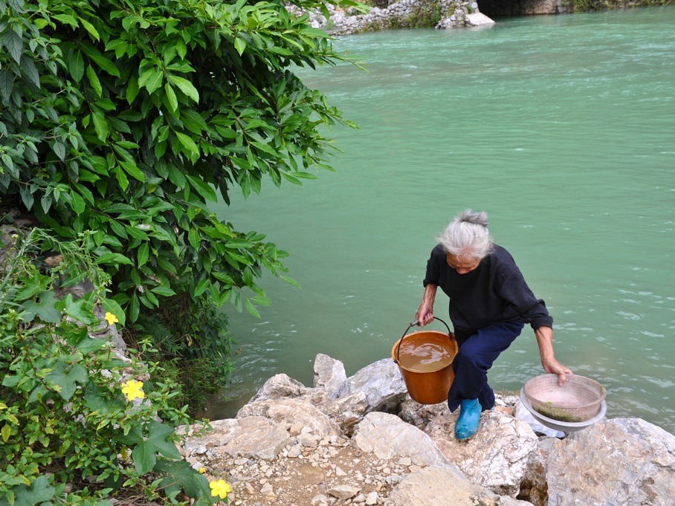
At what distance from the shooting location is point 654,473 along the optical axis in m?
3.74

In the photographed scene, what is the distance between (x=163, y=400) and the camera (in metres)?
2.44

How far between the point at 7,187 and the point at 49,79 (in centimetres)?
57

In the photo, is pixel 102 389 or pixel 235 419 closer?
pixel 102 389

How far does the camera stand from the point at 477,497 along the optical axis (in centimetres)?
296

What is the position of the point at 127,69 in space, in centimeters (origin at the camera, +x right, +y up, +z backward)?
(-111, 97, -346)

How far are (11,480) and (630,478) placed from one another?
325 centimetres

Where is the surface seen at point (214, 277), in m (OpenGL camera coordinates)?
(-0.73, -0.14, -3.88)

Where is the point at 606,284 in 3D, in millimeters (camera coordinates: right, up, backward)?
(2730, -316, -6653)

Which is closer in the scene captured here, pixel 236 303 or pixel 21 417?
pixel 21 417

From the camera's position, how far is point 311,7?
380 centimetres

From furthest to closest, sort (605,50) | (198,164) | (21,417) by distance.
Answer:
(605,50) → (198,164) → (21,417)

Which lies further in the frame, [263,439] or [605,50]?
[605,50]

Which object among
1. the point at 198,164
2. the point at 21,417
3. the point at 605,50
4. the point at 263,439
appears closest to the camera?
the point at 21,417

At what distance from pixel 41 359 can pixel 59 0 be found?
177 cm

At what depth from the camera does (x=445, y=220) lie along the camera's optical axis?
8436 millimetres

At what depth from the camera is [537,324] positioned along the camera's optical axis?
3.60m

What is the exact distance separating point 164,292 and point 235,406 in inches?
78.9

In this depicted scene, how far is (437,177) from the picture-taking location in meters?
10.0

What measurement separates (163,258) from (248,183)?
66cm

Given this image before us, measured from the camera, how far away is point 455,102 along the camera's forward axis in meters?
14.8

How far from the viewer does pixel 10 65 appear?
3017 mm

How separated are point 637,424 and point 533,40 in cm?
2153
